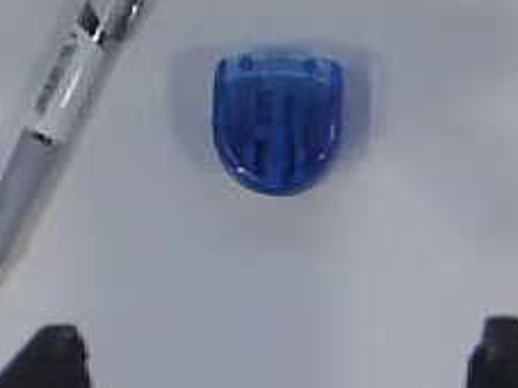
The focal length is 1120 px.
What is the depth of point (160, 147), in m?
0.330
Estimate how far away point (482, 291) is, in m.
0.316
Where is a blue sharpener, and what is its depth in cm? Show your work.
Location: (279, 99)
Endpoints: (277, 53), (277, 195)
Span in the image = 195 - 53 = 142 px
Real span ≈ 4.0 cm
Depth = focal length * real span / span in the image = 1120 * 4.0 / 142 = 31.5 cm
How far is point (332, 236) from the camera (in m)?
0.322
